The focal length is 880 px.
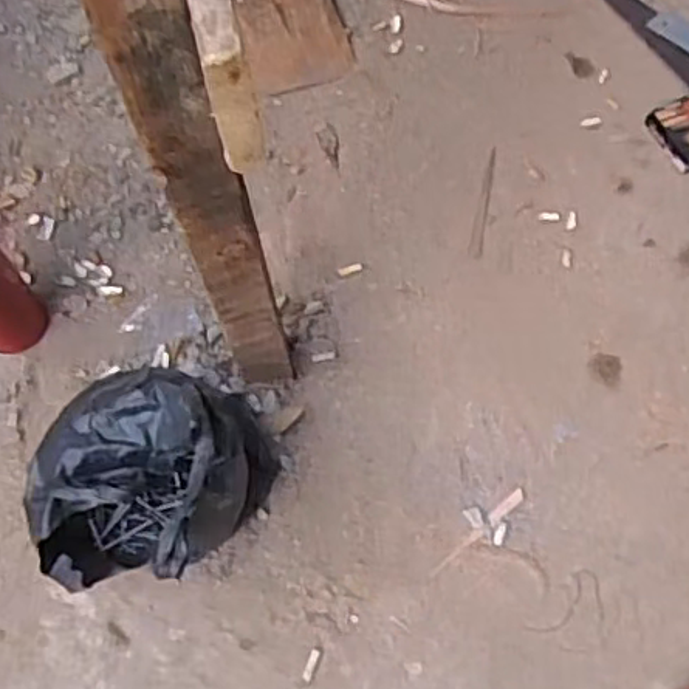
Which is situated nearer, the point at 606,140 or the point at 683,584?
the point at 683,584

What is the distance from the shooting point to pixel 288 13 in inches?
46.39

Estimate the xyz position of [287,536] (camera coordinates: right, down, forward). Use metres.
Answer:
(-0.061, 0.202, 0.938)

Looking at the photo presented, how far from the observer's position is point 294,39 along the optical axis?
1167 millimetres

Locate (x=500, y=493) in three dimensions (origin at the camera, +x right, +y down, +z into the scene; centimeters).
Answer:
(16.6, 15.7, 95.4)

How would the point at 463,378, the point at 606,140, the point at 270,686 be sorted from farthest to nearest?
the point at 606,140, the point at 463,378, the point at 270,686

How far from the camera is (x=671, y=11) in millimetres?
1187

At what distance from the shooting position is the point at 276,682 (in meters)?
0.885

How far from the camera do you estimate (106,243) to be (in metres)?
1.066

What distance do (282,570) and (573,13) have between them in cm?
81.3

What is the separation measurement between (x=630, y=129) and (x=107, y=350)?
2.293 feet

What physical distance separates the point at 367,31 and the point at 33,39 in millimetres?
451

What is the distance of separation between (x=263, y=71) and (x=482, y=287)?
401 mm

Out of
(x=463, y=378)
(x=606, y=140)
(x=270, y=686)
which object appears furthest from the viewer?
(x=606, y=140)

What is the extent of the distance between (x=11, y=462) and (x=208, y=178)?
50.2cm

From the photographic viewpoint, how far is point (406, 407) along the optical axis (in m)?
0.997

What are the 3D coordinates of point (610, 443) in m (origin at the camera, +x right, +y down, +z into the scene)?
(0.288, 0.107, 0.977)

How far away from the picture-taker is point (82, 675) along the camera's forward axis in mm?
886

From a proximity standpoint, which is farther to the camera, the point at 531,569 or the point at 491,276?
the point at 491,276

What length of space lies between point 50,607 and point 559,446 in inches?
22.16

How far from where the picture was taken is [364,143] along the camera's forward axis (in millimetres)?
1126

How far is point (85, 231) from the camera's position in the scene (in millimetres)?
1071

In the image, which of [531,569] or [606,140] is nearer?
[531,569]
